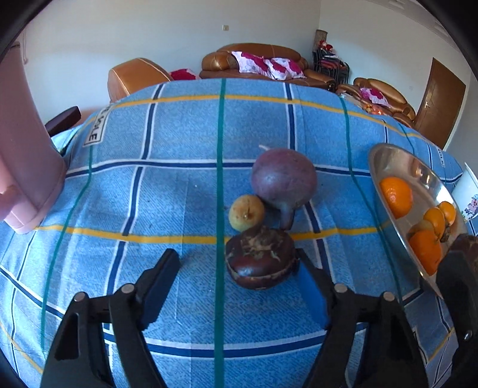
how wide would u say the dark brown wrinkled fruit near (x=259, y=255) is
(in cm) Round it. 4 cm
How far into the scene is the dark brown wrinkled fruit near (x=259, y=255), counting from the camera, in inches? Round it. 4 in
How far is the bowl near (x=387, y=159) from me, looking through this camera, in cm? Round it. 17 cm
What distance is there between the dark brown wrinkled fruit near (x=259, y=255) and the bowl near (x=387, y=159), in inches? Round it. 9 in
